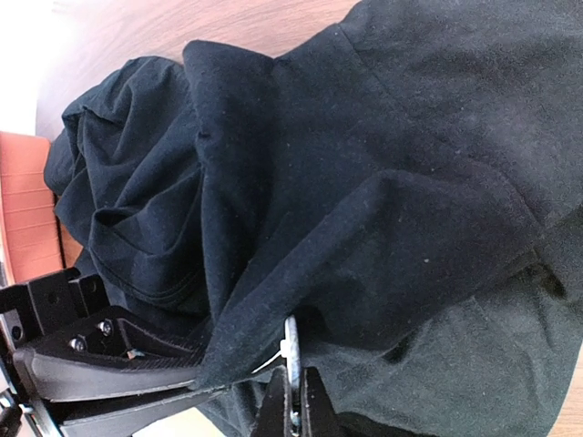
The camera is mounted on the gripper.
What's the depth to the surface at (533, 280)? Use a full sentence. The camera is separated from the surface at (533, 280) by 10.4 cm.
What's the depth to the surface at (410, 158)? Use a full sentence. The camera is separated from the surface at (410, 158) by 12.8 cm.
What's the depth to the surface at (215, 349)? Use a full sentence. The camera is separated from the surface at (215, 349) by 9.2 cm.
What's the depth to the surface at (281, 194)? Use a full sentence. The camera is separated from the surface at (281, 194) by 15.5 cm.
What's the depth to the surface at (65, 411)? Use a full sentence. The camera is separated from the surface at (65, 411) by 8.5 cm.
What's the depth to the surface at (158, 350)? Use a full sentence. The camera is separated from the surface at (158, 350) by 12.1 cm.
